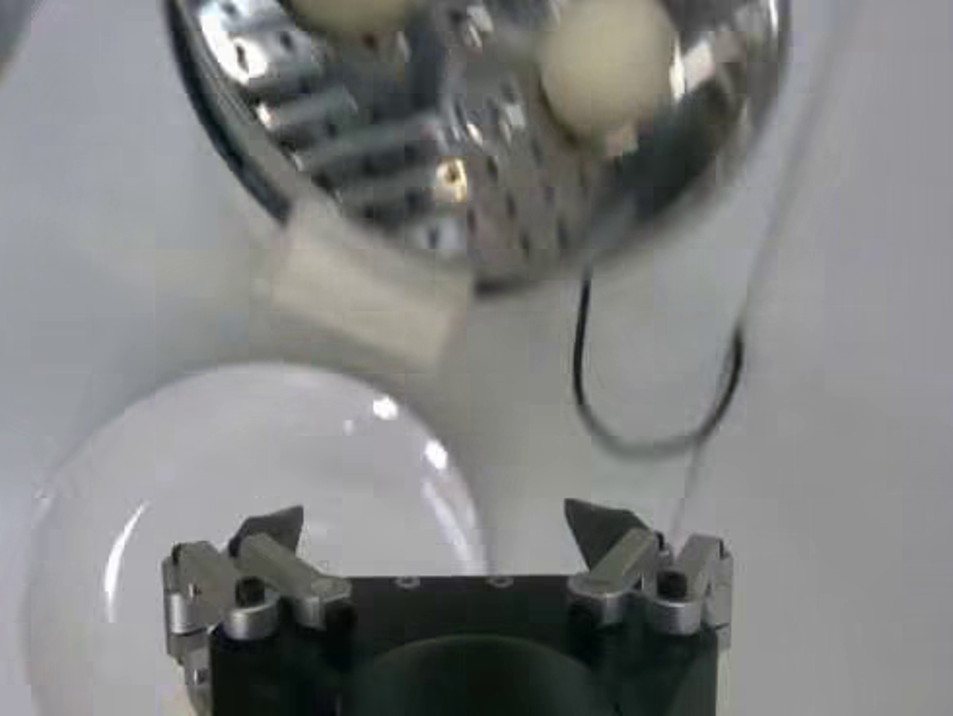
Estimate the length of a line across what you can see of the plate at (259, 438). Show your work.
Actual size: about 29.2 cm
Edge pixels: (24, 624), (429, 430)
Size in the image = sqrt((429 - 24)^2 + (624 - 430)^2) = 449 px
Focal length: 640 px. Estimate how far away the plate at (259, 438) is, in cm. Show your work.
Distance from the camera = focal length * actual size / size in the image = 640 * 29.2 / 449 = 41.6 cm
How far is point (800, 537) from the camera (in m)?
0.565
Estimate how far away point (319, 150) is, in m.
0.319
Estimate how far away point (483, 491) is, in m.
0.501
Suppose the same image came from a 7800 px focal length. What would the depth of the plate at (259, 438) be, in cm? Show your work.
Distance from the camera = focal length * actual size / size in the image = 7800 * 29.2 / 449 = 507.3 cm
